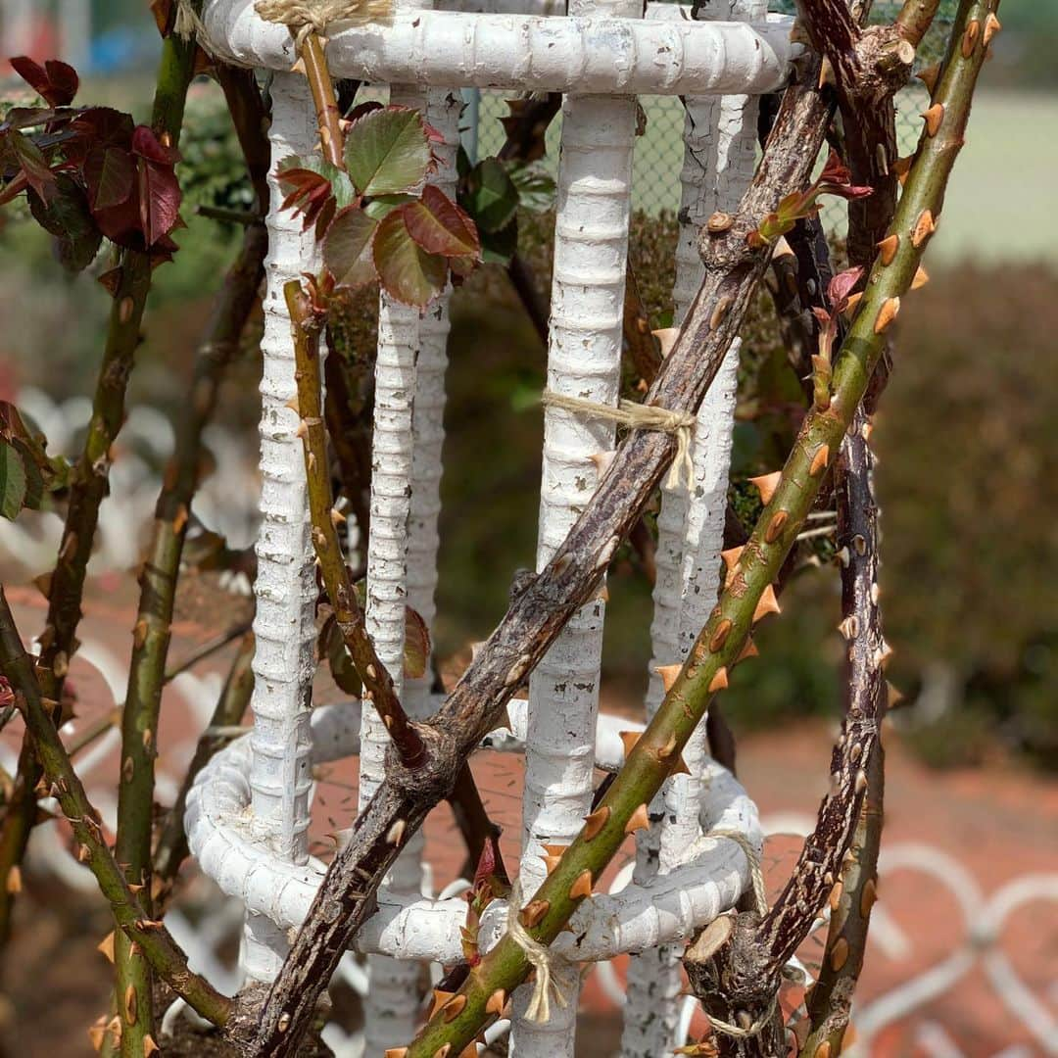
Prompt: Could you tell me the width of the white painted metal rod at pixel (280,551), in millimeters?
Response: 17 millimetres

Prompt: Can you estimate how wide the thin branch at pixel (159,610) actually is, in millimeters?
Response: 13 millimetres

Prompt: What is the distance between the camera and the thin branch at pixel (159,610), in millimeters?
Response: 889 millimetres

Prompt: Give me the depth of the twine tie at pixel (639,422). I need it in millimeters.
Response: 683 millimetres

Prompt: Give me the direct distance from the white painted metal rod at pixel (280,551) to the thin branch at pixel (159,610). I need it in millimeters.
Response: 167 millimetres

